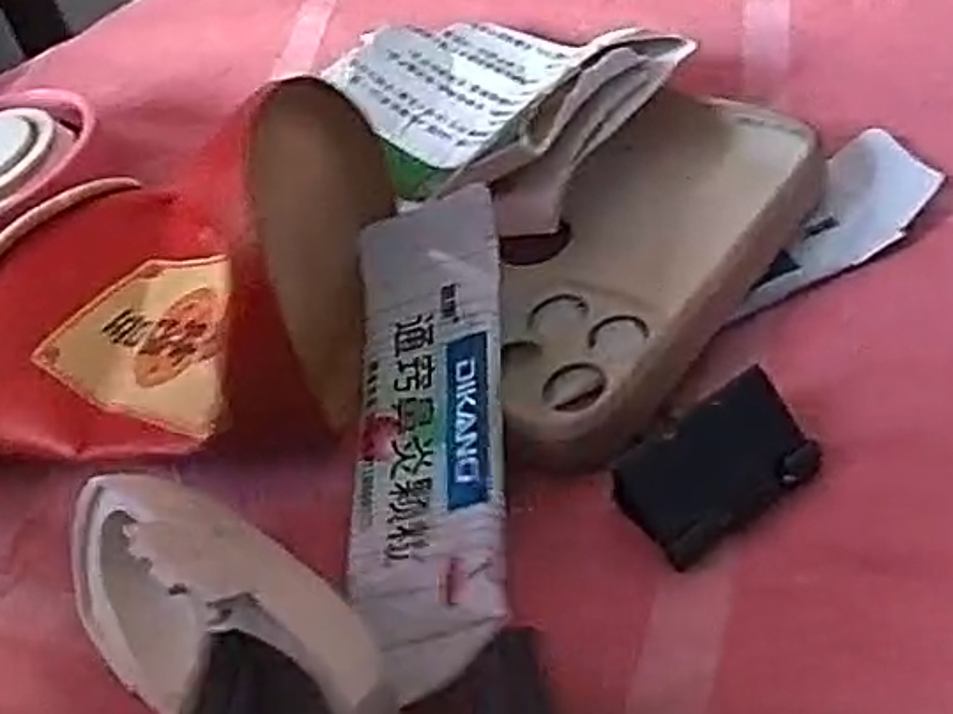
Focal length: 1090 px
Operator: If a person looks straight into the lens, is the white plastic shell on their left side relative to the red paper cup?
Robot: yes
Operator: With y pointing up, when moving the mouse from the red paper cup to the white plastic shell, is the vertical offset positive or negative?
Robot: negative
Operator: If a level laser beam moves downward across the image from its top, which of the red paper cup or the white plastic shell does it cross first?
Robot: the red paper cup
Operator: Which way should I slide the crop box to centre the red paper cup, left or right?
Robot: left
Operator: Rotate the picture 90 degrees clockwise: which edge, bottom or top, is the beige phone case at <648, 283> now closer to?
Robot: bottom
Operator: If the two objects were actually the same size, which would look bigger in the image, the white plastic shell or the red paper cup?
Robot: the white plastic shell
